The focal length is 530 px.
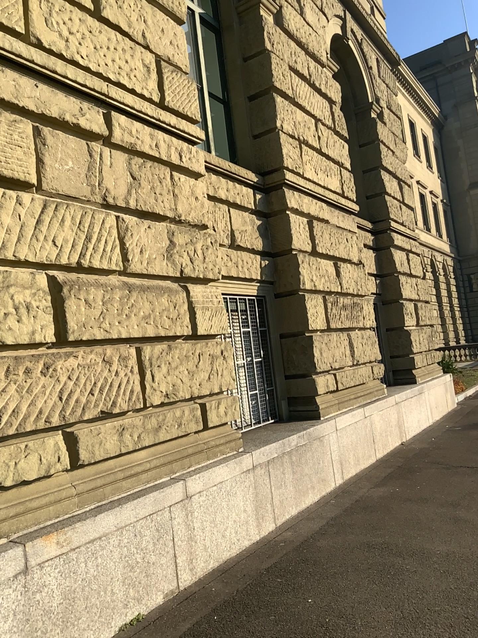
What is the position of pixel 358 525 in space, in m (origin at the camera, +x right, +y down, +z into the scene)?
(1.00, 1.77, 4.39)

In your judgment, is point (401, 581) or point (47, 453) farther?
point (401, 581)

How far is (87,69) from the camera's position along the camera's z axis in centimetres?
390

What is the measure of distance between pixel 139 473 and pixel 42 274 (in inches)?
60.0

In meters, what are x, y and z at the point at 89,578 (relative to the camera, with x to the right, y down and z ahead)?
(-0.85, 1.53, 3.04)

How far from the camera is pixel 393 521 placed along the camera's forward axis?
4395 mm

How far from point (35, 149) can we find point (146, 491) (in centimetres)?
238

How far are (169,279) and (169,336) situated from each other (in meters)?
0.48

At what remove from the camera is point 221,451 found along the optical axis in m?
4.50

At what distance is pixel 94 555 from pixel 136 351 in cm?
137

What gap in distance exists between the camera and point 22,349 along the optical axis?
3100mm

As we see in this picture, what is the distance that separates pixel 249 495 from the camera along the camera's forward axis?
447 centimetres

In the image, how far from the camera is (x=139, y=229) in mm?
4156

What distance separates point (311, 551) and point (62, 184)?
128 inches

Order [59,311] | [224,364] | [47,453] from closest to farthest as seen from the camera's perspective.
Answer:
[47,453], [59,311], [224,364]

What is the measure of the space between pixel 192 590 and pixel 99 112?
11.3ft

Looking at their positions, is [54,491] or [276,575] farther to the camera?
[276,575]

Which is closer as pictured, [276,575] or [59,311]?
[59,311]

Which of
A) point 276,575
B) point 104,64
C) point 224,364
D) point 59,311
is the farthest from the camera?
point 224,364

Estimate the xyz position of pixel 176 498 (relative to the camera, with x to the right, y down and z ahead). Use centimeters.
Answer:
(-43, 132, 376)

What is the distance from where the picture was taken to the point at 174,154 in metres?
4.76

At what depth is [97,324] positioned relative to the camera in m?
3.58

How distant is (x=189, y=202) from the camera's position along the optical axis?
4875 mm
